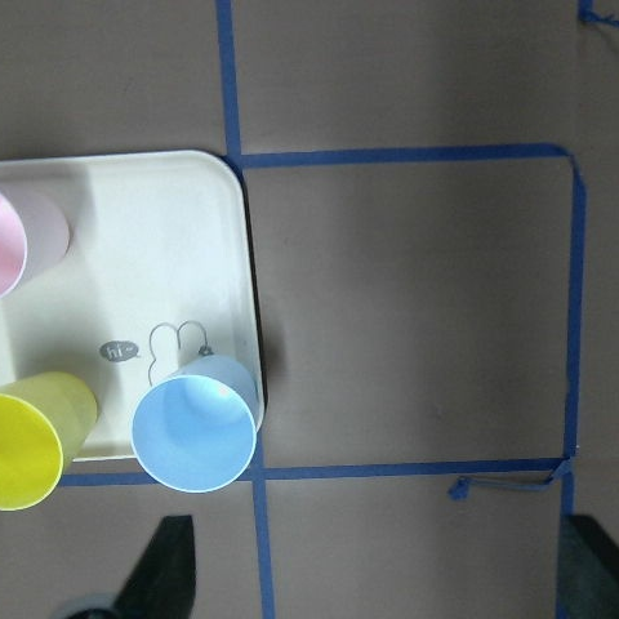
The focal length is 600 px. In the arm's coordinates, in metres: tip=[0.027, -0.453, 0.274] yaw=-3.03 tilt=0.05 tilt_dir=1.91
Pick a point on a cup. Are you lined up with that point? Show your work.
Cup: at (10, 439)
Spot straight below the gripper: (351, 329)
Error right in the picture: about -0.238 m
Error up in the picture: about -0.067 m
Picture right, in the arm's axes = (cos(yaw), sin(yaw)) = (cos(-3.03), sin(-3.03)) = (-0.994, -0.111)
Picture up, in the arm's axes = (-sin(yaw), cos(yaw)) = (0.111, -0.994)
Move = error right * picture right + error up * picture up = -0.238 * (-0.994, -0.111) + (-0.067) * (0.111, -0.994) = (0.229, 0.093) m
New position = tip + move = (0.027, -0.453) + (0.229, 0.093) = (0.256, -0.360) m
Length of the move = sqrt(0.229^2 + 0.093^2) = 0.247 m
Lined up (within 0.02 m)? 0.247 >= 0.02, so no
